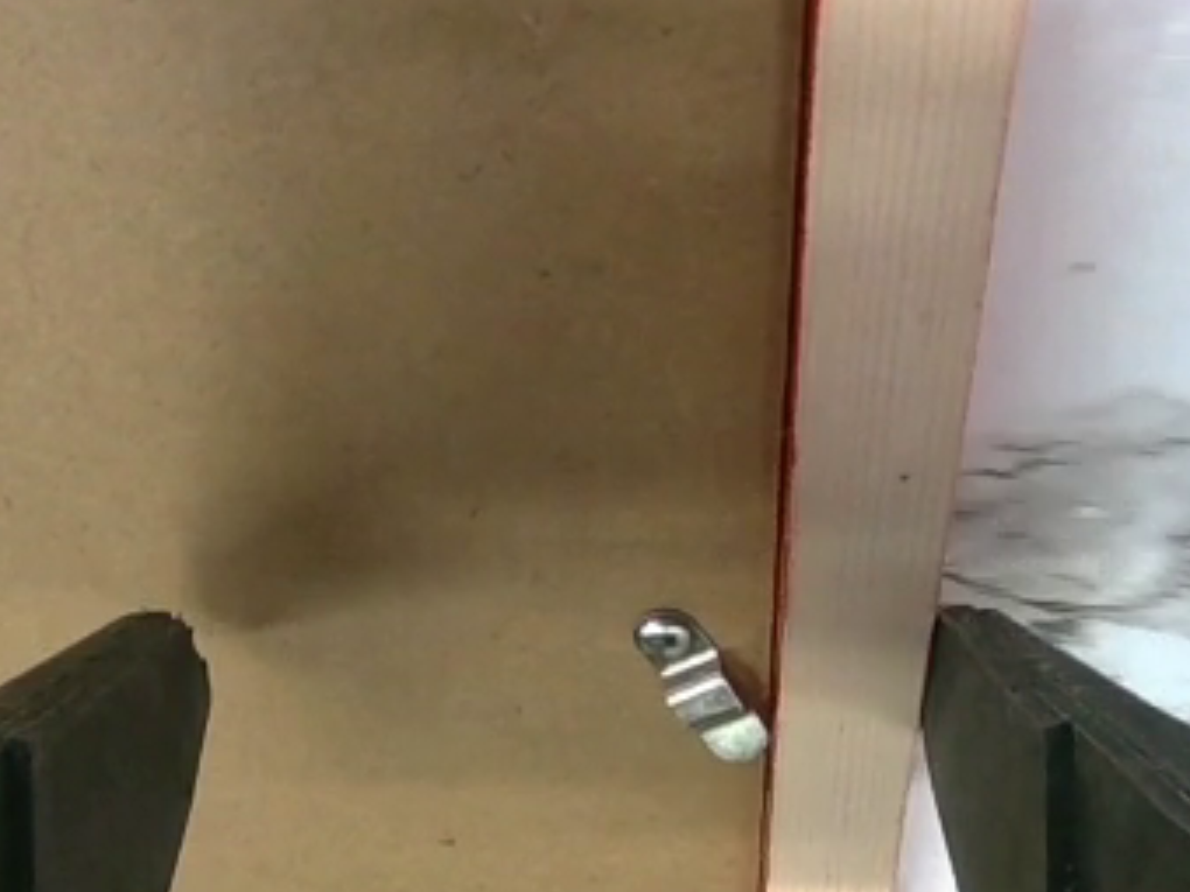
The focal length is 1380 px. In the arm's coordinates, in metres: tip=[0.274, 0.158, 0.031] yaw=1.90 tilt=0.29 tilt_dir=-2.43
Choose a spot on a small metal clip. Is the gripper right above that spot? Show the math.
Small metal clip: at (670, 638)
Going straight down, the gripper lands at: (571, 582)
Error right in the image ≈ 0.011 m
Error up in the image ≈ -0.008 m
Image right, in the arm's axes = (cos(yaw), sin(yaw)) = (cos(1.90), sin(1.90)) = (-0.323, 0.946)
Image up, in the arm's axes = (-sin(yaw), cos(yaw)) = (-0.946, -0.323)
Move = error right * image right + error up * image up = 0.011 * (-0.323, 0.946) + (-0.008) * (-0.946, -0.323) = (0.004, 0.013) m
Target = tip + move = (0.274, 0.158) + (0.004, 0.013) = (0.278, 0.171) m
Length of the move = sqrt(0.004^2 + 0.013^2) = 0.014 m
Lined up (within 0.02 m)? 0.014 < 0.02, so yes
